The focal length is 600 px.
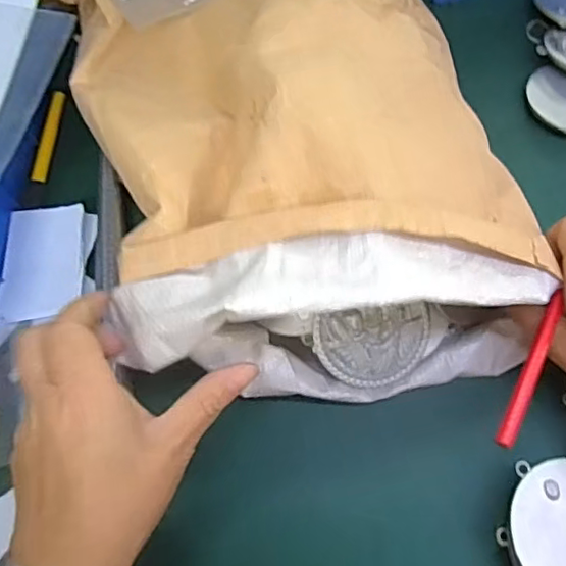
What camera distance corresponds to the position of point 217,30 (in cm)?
43.5

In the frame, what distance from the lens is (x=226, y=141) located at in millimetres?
383

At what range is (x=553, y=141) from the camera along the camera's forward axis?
0.441m

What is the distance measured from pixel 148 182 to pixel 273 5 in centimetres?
15.3

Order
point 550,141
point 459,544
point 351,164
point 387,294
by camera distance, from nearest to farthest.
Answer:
point 387,294, point 351,164, point 459,544, point 550,141

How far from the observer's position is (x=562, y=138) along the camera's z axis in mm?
439

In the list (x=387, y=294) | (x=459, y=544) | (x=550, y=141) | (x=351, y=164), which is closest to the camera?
(x=387, y=294)

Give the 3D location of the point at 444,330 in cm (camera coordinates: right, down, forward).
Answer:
(10.7, 3.2, 38.7)

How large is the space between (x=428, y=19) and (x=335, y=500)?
37.1cm

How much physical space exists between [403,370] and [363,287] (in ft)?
0.400

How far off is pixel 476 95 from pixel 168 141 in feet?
0.843

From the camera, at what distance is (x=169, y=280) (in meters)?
0.323

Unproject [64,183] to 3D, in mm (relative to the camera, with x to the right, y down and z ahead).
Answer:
(-160, -77, 475)

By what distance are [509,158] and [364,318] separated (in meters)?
0.185

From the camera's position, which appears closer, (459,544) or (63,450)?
(63,450)

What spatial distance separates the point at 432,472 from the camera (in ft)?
1.227

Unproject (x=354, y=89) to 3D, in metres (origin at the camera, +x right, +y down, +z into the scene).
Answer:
(0.041, -0.113, 0.336)

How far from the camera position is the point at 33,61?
41.0cm

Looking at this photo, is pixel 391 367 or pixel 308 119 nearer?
pixel 308 119

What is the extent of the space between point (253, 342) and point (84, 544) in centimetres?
13.5

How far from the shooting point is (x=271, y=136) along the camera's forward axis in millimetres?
333

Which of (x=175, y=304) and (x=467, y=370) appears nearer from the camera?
(x=175, y=304)

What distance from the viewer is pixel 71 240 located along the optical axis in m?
0.446
